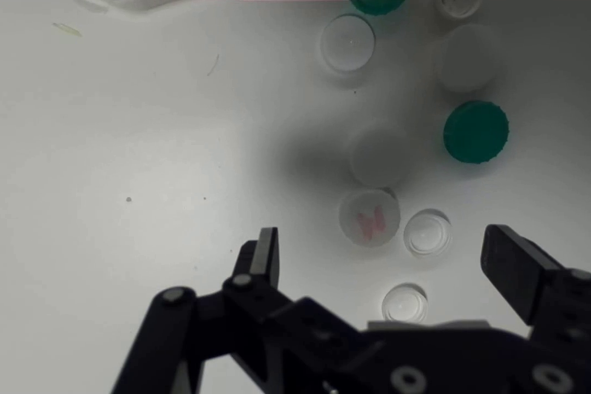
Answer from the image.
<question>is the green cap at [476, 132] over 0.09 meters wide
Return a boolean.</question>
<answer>false</answer>
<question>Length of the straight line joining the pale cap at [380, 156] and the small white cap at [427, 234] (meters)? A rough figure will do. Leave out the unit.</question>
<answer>0.06</answer>
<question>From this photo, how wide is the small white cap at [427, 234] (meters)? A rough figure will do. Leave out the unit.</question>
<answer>0.03</answer>
